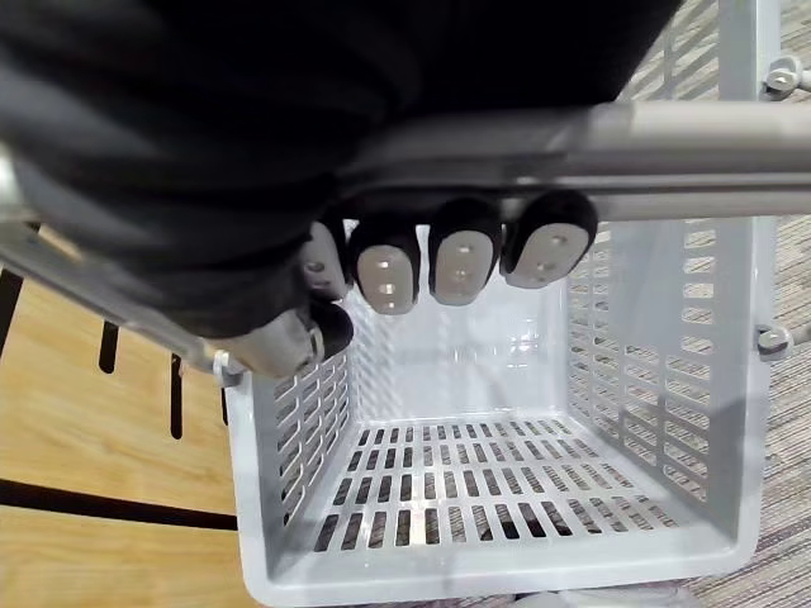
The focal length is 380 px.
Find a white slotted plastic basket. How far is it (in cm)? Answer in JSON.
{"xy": [561, 436], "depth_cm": 33.4}
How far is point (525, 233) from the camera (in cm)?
8.2
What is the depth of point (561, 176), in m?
0.071
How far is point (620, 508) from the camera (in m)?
0.234
